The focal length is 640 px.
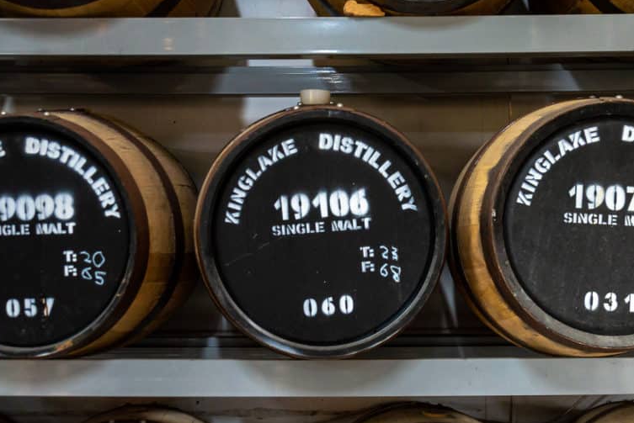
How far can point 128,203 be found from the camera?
128cm

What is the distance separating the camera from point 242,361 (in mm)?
1373

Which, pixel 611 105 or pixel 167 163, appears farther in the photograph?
pixel 167 163

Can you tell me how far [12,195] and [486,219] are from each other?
95 cm

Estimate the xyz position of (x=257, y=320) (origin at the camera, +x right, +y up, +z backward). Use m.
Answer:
(-0.12, -0.22, -1.28)

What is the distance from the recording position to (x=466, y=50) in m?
1.42

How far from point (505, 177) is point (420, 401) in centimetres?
78

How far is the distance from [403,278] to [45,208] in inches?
28.7

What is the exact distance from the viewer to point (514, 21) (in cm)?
143

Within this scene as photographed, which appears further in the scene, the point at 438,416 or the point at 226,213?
the point at 438,416

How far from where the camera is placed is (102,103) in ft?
6.41

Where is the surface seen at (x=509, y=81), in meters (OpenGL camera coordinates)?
(0.54, 0.36, -1.82)

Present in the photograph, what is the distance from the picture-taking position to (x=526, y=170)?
127 cm

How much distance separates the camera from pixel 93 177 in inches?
51.2

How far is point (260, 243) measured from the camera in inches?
50.3

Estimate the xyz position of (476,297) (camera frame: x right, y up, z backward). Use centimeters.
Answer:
(35, -19, -140)

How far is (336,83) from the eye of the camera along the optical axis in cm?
184

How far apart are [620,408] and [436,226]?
0.82m

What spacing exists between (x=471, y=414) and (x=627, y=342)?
79cm

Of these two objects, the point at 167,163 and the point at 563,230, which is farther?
the point at 167,163

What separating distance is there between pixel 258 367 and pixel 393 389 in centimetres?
30
